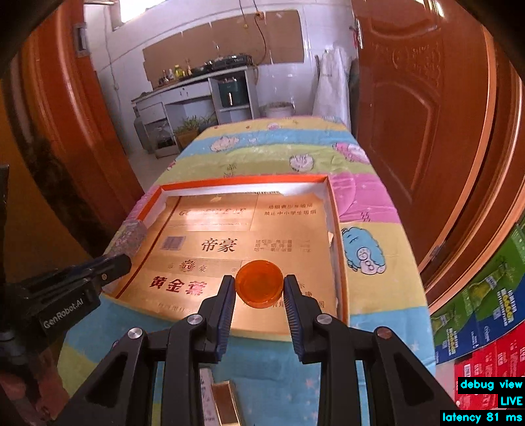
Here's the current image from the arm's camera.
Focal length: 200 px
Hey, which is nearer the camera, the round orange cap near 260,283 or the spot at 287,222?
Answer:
The round orange cap near 260,283.
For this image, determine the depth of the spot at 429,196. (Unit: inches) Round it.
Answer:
18 inches.
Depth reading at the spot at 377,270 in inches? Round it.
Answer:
8 inches.
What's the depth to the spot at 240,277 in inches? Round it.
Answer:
5 inches.
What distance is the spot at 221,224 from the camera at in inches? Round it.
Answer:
11 inches.
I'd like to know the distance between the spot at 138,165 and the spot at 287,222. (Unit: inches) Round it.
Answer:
94 inches.
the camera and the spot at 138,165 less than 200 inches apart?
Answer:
Yes.
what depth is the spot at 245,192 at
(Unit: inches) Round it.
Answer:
13 inches.
